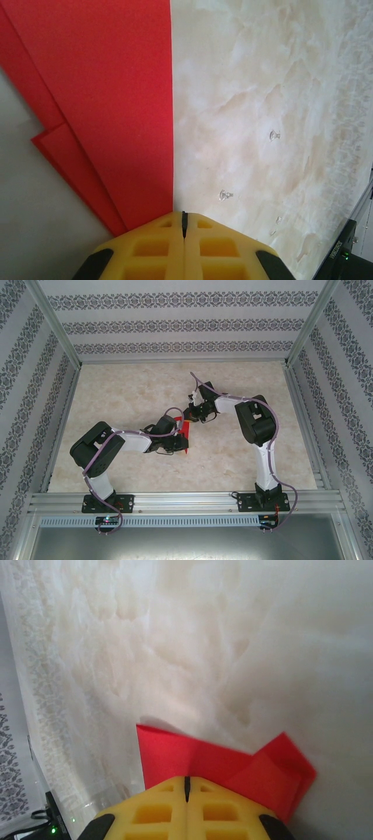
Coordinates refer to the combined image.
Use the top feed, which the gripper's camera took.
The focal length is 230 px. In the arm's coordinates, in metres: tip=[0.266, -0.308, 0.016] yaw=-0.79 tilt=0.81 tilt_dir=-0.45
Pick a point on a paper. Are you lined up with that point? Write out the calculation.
Paper: at (105, 87)
Where the gripper would land if lowered vertically: (178, 222)
Offset right in the picture ≈ -0.029 m
Offset up in the picture ≈ 0.054 m
Picture right, in the arm's axes = (cos(yaw), sin(yaw)) = (cos(-0.79), sin(-0.79)) = (0.704, -0.710)
Picture up, in the arm's axes = (-sin(yaw), cos(yaw)) = (0.710, 0.704)
Move = offset right × picture right + offset up × picture up = -0.029 × (0.704, -0.710) + 0.054 × (0.710, 0.704) = (0.018, 0.059) m
Target = tip + move = (0.266, -0.308) + (0.018, 0.059) = (0.284, -0.249) m
Length of the move = √(0.018² + 0.059²) = 0.062 m
Lined up (within 0.02 m)? 0.062 ≥ 0.02, so no
